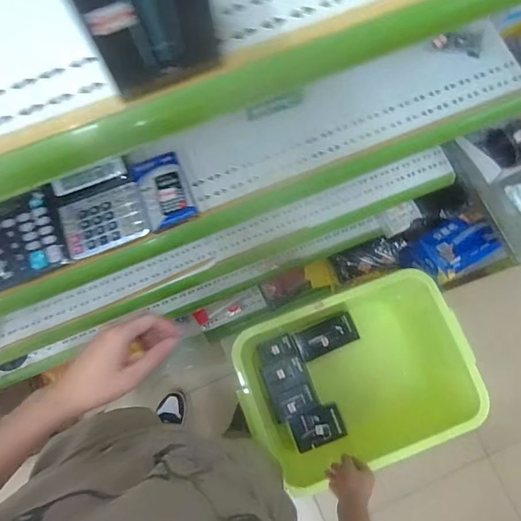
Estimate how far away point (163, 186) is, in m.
0.590
